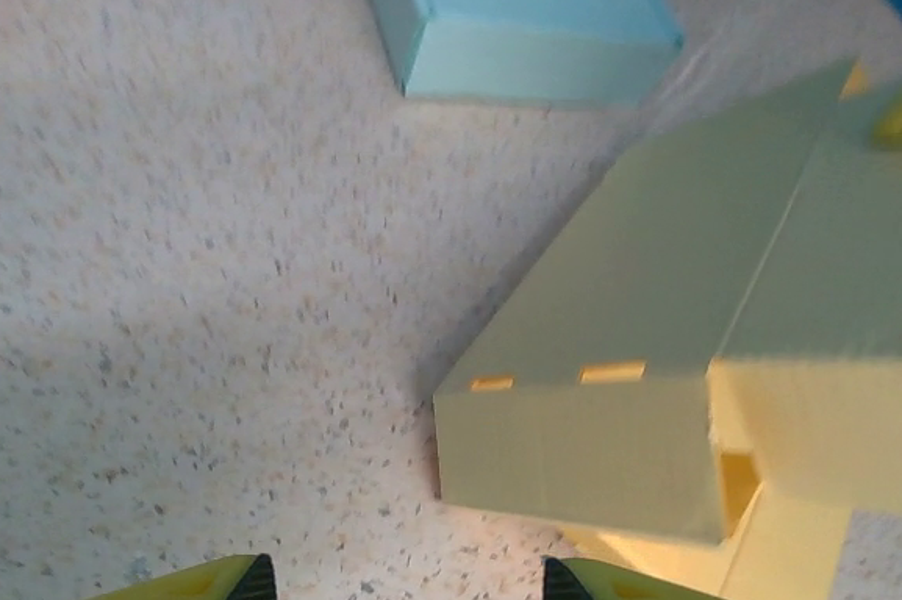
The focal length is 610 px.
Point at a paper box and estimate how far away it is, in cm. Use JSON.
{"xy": [529, 46], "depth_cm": 29.5}
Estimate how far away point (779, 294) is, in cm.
14.9
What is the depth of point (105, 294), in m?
0.221
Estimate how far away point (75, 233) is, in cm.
22.7
